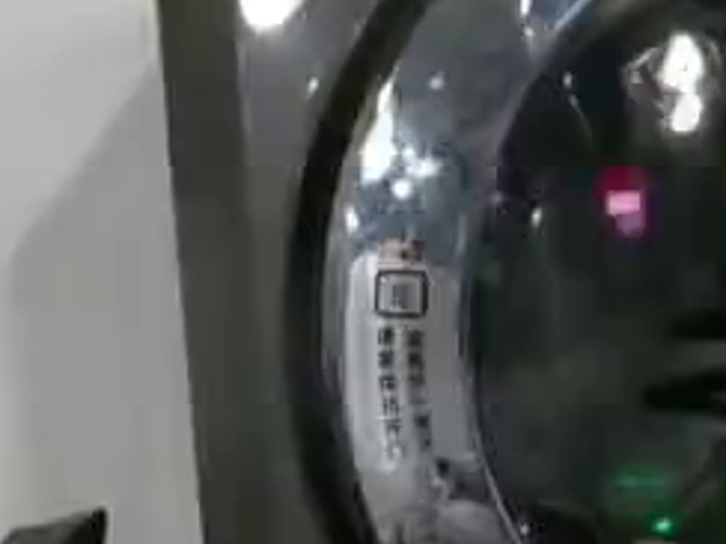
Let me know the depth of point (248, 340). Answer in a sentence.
It's 20.7 inches away.
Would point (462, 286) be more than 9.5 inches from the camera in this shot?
Yes
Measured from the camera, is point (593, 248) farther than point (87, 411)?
No
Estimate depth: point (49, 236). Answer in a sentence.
That's 50.8 inches.
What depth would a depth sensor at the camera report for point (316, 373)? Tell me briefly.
About 20.7 inches from the camera.
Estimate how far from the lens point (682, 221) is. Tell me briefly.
Estimated at 22.0 inches.
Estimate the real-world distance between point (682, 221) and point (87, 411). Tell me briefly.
About 36.6 inches apart.
